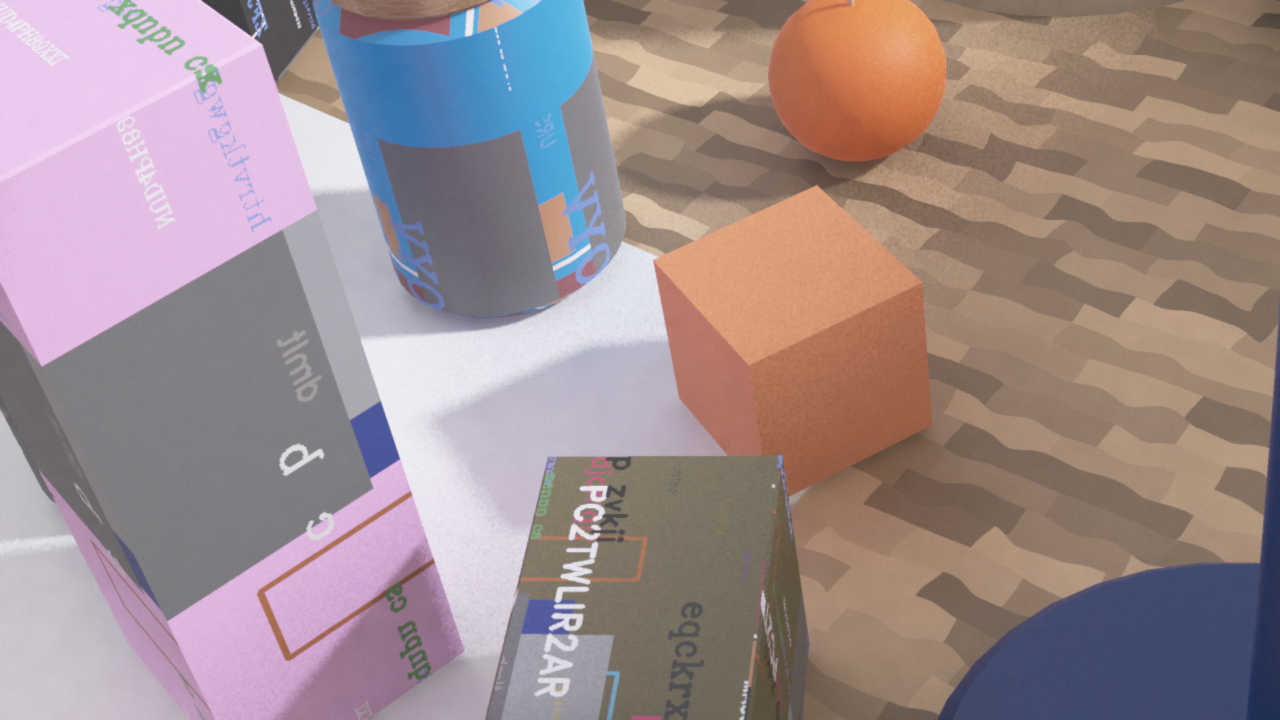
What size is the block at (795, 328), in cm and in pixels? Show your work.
Physical size ≈ 7.8 cm
Edge pixels: (745, 218), (856, 462)
Size in the image = sqrt((856 - 745)^2 + (462 - 218)^2) = 268 px
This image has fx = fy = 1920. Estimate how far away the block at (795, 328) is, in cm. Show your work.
Depth = focal length * physical size / size in the image = 1920 * 7.8 / 268 = 55.9 cm
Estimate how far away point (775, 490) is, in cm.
45.3
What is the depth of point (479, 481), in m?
0.57
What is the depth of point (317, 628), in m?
0.48
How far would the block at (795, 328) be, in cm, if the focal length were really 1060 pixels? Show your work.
Depth = focal length * physical size / size in the image = 1060 * 7.8 / 268 = 30.9 cm
